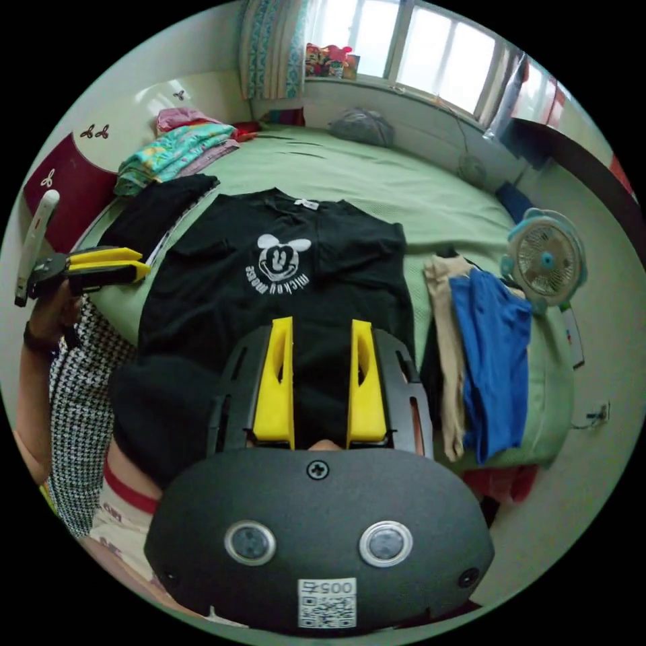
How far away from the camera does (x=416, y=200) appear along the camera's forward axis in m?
0.523

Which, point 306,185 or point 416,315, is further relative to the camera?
point 306,185

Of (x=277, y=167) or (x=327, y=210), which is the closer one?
(x=327, y=210)

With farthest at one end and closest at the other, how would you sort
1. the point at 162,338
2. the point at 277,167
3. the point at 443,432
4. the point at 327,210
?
the point at 277,167, the point at 327,210, the point at 162,338, the point at 443,432

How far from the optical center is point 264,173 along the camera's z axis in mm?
519

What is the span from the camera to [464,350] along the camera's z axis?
241mm

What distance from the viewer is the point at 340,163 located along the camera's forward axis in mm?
614

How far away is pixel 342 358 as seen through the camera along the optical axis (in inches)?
10.66

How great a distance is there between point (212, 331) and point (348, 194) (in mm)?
518

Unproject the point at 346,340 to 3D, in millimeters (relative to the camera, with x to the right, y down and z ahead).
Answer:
(35, 20, 286)

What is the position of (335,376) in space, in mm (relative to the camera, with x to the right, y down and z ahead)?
(16, 72, 265)

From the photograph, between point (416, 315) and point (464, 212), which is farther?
point (464, 212)

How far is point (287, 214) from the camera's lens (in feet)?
1.343

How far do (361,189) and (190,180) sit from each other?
1.839 feet

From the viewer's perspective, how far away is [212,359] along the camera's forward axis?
0.273m

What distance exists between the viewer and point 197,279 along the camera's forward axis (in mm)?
327

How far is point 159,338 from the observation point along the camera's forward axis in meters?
0.272

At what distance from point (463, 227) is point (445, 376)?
1.907ft

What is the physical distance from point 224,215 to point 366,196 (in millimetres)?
410

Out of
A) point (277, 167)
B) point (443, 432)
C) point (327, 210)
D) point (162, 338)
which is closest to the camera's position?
point (443, 432)

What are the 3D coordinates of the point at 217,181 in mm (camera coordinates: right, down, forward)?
(-354, -480, 450)

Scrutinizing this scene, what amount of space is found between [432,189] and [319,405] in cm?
94.2

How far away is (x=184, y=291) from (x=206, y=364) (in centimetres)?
17.0
